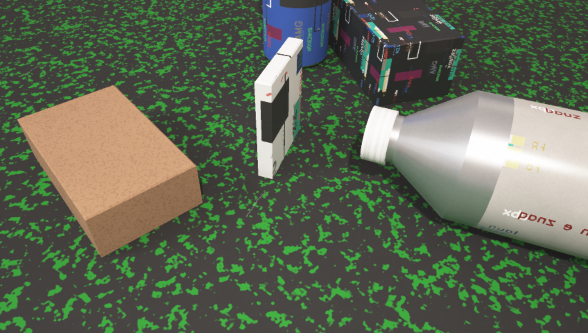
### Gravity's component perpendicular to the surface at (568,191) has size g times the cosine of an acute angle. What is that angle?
60 degrees

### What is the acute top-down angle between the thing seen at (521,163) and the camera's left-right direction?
21 degrees

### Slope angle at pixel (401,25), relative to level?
0 degrees

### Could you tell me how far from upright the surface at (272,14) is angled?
0 degrees

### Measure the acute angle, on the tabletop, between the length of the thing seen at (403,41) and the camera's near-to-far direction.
18 degrees

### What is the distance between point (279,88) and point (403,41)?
4.3 inches

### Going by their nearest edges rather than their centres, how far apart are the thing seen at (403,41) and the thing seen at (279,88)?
2.4 inches

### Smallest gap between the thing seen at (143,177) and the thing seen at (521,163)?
3.4 inches

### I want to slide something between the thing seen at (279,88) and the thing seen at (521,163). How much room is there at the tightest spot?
1.9 inches

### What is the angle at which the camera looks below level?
42 degrees

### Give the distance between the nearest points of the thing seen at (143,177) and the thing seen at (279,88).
1.5 inches

